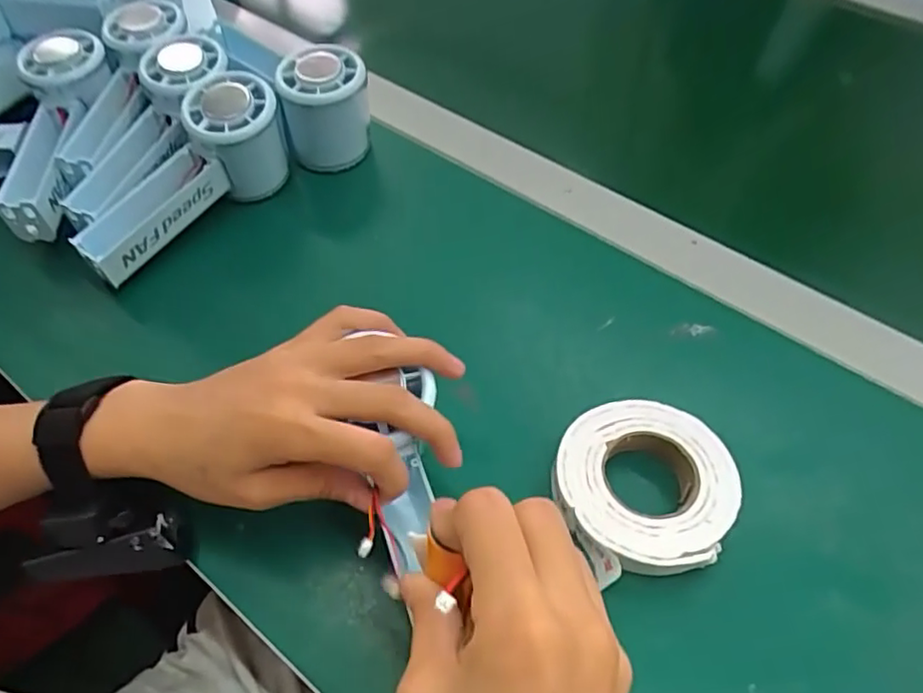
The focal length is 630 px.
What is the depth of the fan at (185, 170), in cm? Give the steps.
Opposite edges: (71, 243), (279, 117)
Real span ~ 15.1 cm
Span in pixels = sqrt((279 - 71)**2 + (243 - 117)**2) = 243 px
Depth = focal length * real span / span in pixels = 630 * 15.1 / 243 = 39.1 cm
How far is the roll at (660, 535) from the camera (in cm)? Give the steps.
Opposite edges: (552, 493), (742, 493)
Real span ~ 8.9 cm
Span in pixels = 742 - 552 = 190 px
Depth = focal length * real span / span in pixels = 630 * 8.9 / 190 = 29.5 cm
